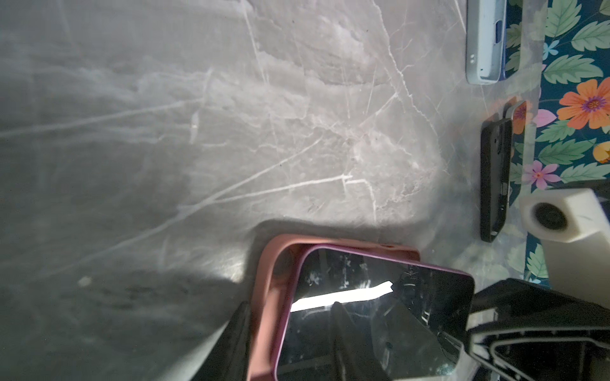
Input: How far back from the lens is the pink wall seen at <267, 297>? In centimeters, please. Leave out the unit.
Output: 9.8
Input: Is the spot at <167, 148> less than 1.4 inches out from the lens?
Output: no
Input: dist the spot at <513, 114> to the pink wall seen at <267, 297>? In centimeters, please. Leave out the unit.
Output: 41.0
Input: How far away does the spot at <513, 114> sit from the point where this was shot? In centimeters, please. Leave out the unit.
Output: 30.0
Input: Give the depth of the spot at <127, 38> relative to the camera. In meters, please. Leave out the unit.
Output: 0.070
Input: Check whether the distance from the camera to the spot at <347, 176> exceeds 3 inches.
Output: yes
